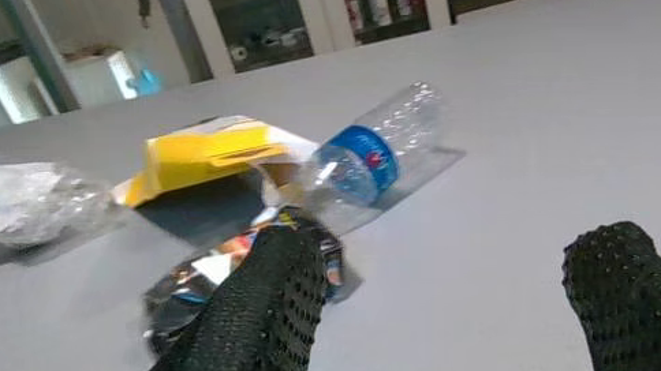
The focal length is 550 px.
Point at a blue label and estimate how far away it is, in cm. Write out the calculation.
Location: (359, 139)
Edge pixels: (344, 130), (395, 181)
Span in the image = sqrt((395 - 344)^2 + (181 - 130)^2) = 72 px
Real span: about 4.4 cm
Distance = focal length * real span / span in the image = 550 * 4.4 / 72 = 33.6 cm
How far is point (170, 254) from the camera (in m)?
0.353
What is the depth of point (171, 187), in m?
0.325
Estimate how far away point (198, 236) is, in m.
0.366
